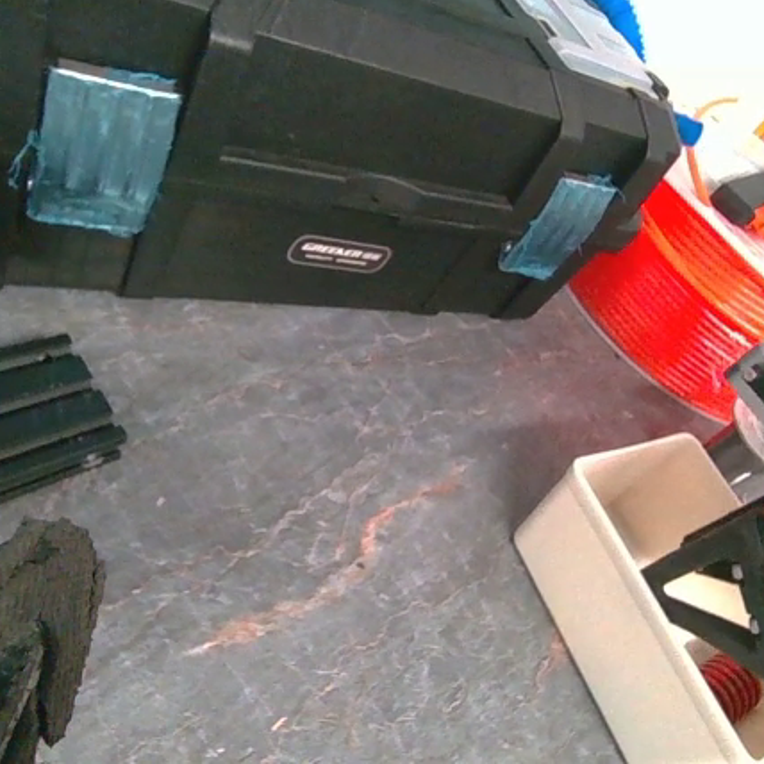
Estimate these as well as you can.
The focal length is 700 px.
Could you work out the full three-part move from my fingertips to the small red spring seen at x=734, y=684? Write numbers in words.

Right by fifteen centimetres, down by twenty-four centimetres and forward by seventeen centimetres.

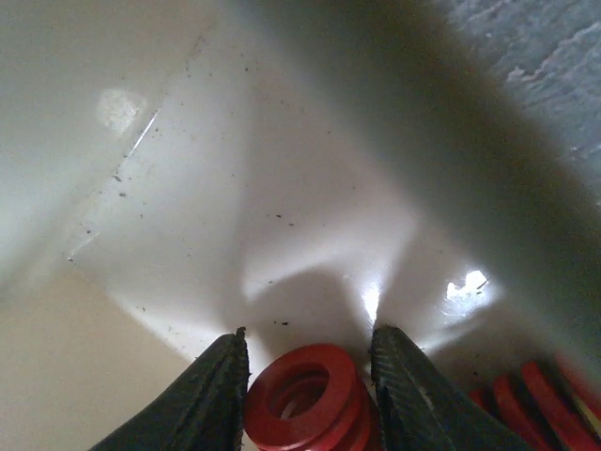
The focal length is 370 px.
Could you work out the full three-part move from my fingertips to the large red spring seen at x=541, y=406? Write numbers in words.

Right by six centimetres, down by zero centimetres and back by one centimetre.

